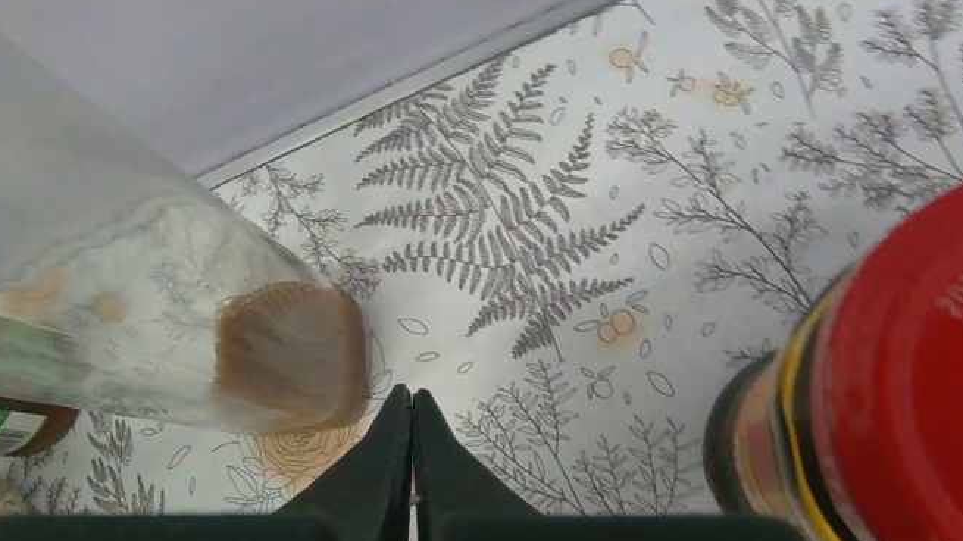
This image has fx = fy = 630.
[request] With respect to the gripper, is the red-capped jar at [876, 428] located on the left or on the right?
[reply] Easy: right.
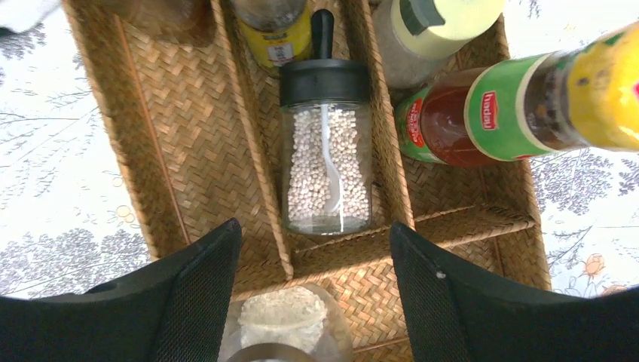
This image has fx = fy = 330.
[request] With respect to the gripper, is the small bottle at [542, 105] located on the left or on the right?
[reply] Easy: right.
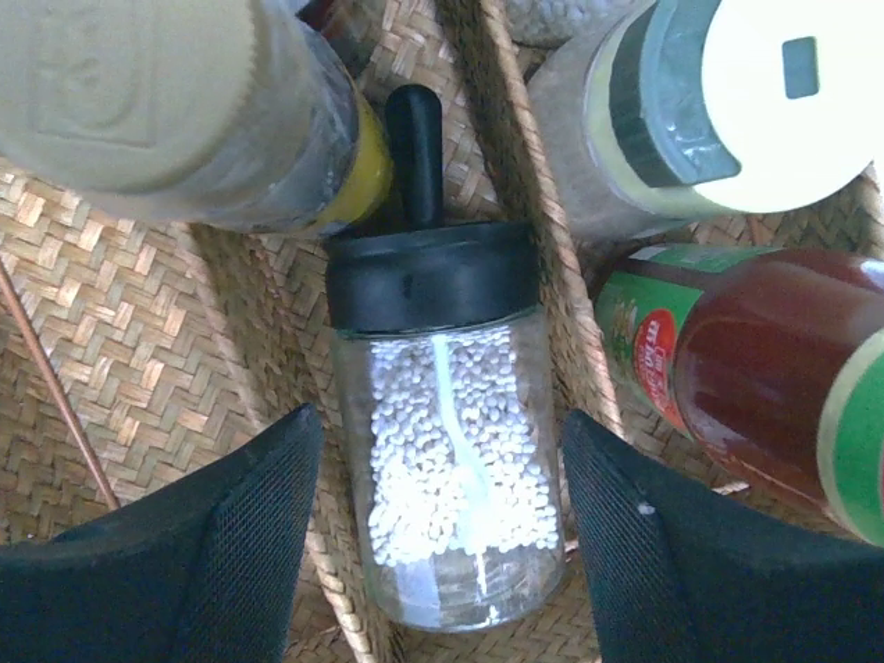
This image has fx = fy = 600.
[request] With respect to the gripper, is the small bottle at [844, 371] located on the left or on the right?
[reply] Easy: right.
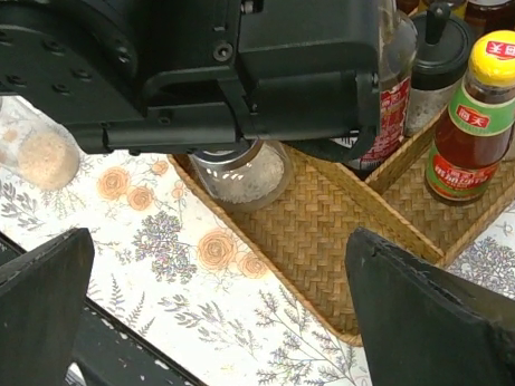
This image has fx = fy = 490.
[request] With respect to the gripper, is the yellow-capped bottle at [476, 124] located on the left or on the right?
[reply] Easy: right.
